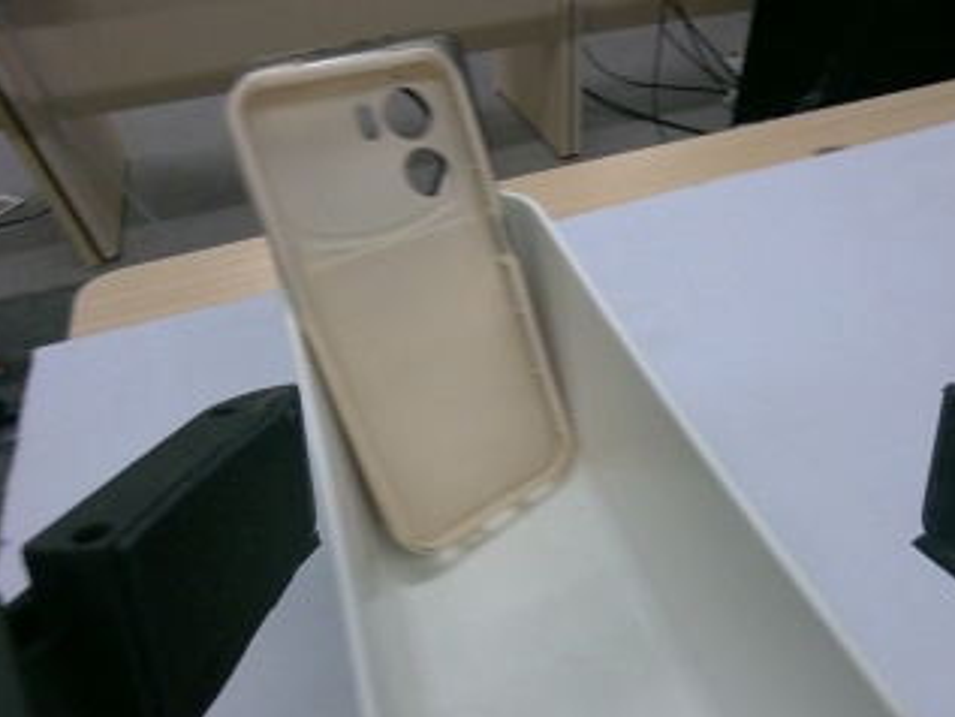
1. Would you say the phone case is wider than 20cm?
no
